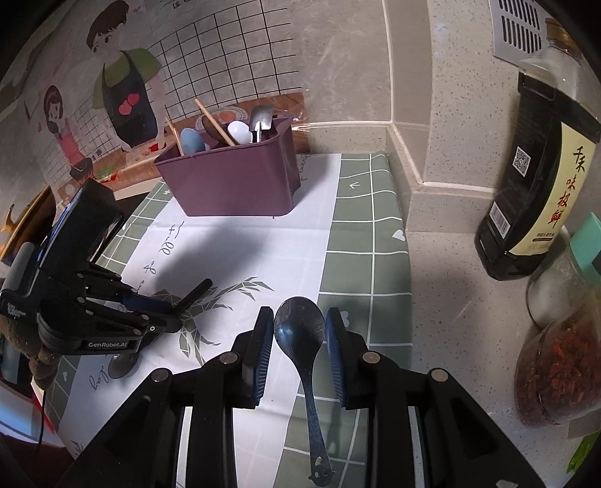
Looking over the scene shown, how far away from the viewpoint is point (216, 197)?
0.29 meters

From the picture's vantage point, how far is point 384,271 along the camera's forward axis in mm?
209

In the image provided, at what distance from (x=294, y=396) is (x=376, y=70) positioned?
431 millimetres

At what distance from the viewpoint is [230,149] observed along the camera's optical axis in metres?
0.22

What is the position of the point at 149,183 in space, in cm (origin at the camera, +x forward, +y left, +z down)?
(47.4, 38.1, -18.2)

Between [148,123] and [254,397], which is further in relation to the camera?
[148,123]

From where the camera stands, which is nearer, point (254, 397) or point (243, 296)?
point (254, 397)

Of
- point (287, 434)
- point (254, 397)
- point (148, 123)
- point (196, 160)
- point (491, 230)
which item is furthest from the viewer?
point (148, 123)

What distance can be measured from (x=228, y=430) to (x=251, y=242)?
233 millimetres

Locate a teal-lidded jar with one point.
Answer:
(560, 277)

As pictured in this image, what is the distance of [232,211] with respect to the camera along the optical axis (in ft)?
0.99

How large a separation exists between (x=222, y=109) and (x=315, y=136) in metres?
0.18

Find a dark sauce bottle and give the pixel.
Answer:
(541,187)

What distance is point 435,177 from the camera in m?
0.20

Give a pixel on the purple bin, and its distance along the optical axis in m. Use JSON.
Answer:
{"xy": [233, 175], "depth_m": 0.252}

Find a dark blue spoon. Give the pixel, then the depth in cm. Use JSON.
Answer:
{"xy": [300, 330], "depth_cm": 10.5}

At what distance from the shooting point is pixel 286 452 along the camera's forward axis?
0.12 meters

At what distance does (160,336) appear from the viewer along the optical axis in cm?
20.3

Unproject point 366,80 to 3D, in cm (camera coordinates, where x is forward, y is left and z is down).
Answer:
(28.0, -10.5, -27.9)

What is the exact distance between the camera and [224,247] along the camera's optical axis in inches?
10.69
